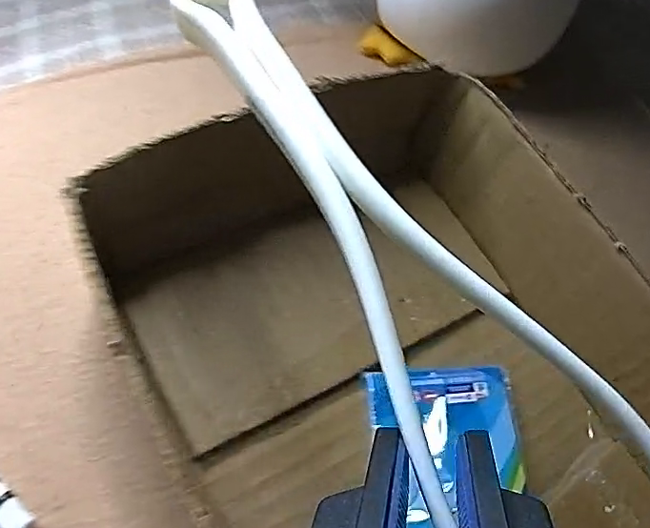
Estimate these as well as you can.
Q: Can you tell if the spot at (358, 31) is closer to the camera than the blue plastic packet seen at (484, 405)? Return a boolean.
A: false
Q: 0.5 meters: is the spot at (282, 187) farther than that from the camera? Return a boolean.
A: false
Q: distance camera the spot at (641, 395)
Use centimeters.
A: 20.8 centimeters
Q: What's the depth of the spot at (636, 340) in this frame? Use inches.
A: 8.1 inches
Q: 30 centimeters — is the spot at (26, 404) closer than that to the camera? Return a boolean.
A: true
